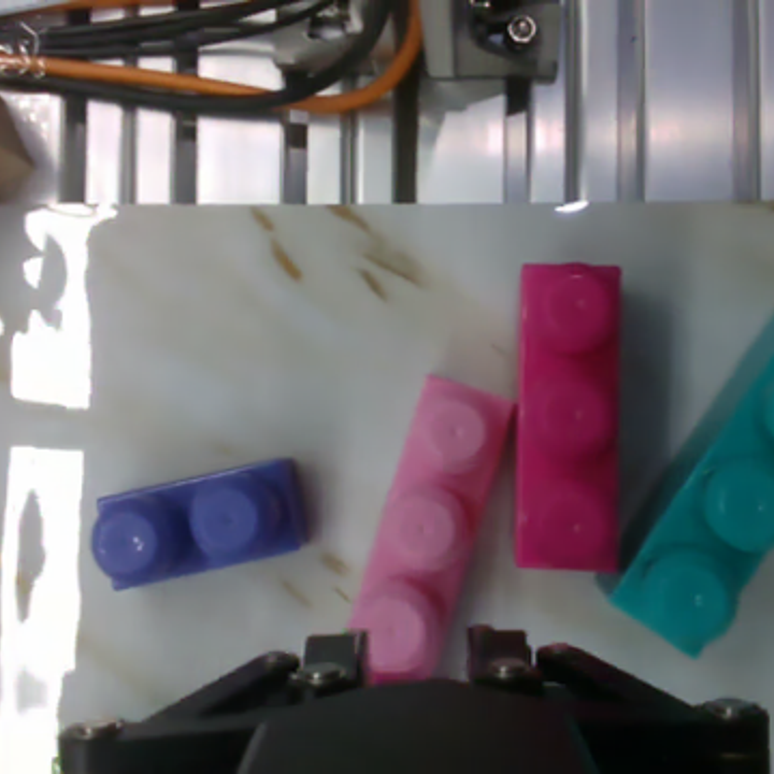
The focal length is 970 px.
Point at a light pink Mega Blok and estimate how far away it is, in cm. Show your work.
Location: (456, 437)
Edge pixels: (382, 522), (472, 550)
Apparent size = sqrt((472 - 382)^2 + (550 - 522)^2) = 94 px
Real size ≈ 3.0 cm
Distance from the camera = focal length * real size / apparent size = 970 * 3.0 / 94 = 31.0 cm
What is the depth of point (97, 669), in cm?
33.6
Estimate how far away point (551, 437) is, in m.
0.279
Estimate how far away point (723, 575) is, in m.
0.272
